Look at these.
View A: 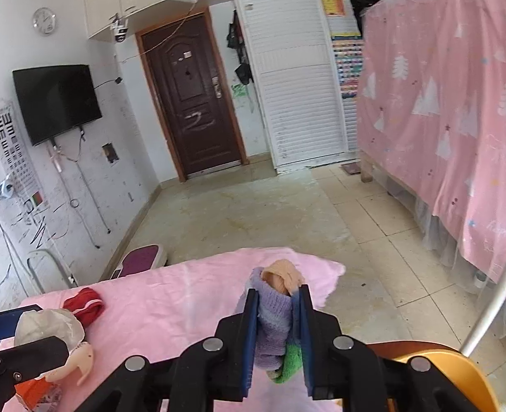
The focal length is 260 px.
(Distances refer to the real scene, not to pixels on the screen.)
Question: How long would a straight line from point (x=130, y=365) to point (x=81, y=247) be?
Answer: That's roughly 71.7 in.

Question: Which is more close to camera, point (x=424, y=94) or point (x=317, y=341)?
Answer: The nearer one is point (x=317, y=341).

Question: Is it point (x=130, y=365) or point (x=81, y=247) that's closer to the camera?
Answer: Closer: point (x=130, y=365)

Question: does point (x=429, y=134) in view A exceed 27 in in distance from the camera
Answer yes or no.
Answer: Yes

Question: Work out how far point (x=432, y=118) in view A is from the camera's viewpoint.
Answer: 39.2 in or so.

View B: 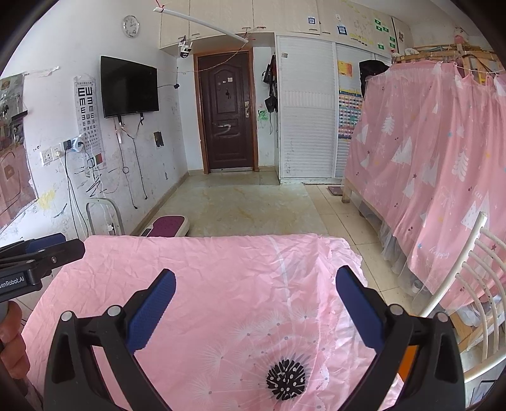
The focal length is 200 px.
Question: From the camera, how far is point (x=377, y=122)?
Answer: The depth is 51.3 in.

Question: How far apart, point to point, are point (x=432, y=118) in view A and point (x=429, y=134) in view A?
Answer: approx 3.5 in

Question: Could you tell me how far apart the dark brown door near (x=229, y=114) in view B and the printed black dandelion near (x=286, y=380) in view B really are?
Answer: Around 120.9 in.

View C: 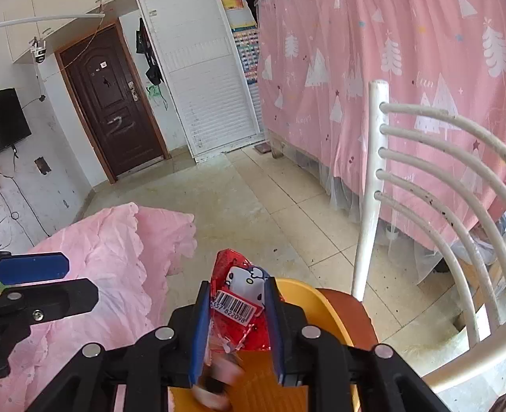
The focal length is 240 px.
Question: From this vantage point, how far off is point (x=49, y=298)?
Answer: Estimated at 2.9 in.

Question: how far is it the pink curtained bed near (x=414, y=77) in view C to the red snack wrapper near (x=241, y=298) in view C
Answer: My estimate is 39.7 in.

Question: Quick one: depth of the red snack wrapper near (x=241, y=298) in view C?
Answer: Maybe 4.4 in.

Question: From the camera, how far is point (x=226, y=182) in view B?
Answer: Estimated at 105.7 in.

